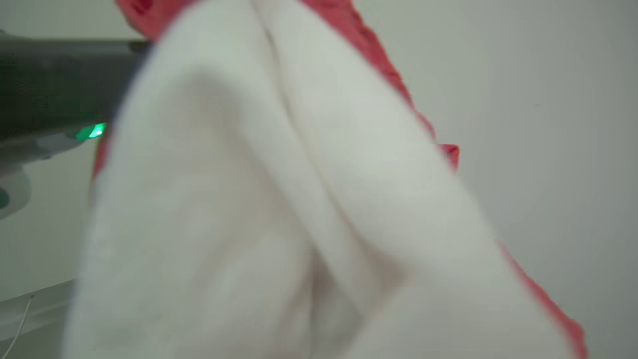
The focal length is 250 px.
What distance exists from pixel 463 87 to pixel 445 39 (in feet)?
0.31

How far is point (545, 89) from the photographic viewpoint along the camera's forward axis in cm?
35.0

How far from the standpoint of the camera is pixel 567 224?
1.217 feet

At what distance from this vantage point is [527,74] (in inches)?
14.28

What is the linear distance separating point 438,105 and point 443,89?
0.03m

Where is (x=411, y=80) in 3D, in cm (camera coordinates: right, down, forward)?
(20.7, -25.3, 51.7)

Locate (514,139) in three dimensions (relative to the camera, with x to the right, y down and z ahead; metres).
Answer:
(0.339, -0.100, 0.401)

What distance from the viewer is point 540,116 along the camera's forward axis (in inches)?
14.38

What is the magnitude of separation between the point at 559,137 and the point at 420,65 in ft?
0.92

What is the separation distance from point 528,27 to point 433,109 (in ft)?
0.62

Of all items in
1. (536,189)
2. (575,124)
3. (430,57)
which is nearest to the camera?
(575,124)

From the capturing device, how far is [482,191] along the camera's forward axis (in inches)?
18.37

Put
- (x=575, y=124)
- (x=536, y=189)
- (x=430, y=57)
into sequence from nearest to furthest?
(x=575, y=124) < (x=536, y=189) < (x=430, y=57)

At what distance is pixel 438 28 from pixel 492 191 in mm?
325

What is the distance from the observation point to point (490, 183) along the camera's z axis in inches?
17.73

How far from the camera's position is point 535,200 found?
0.40m

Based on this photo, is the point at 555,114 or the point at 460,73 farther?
the point at 460,73

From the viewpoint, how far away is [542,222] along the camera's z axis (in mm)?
399

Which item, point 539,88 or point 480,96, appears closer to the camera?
point 539,88

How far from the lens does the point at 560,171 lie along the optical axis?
0.36 m

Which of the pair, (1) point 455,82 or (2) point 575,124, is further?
(1) point 455,82

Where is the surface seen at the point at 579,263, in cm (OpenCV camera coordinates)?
(43.2, 10.8, 37.0)

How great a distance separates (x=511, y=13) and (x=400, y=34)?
201 millimetres
